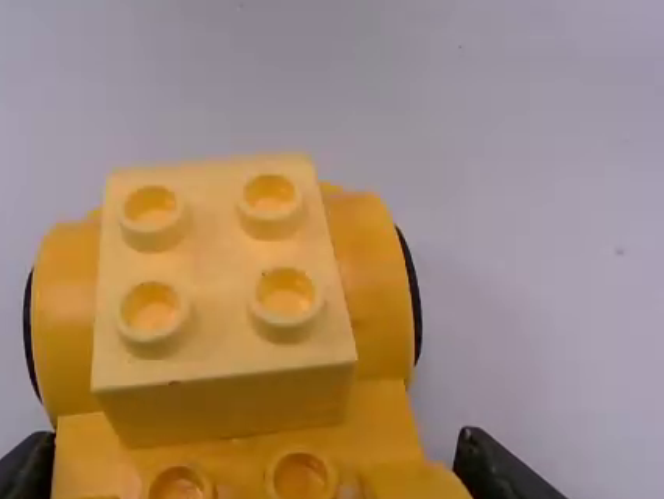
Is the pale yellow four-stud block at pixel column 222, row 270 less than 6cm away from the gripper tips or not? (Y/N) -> Y
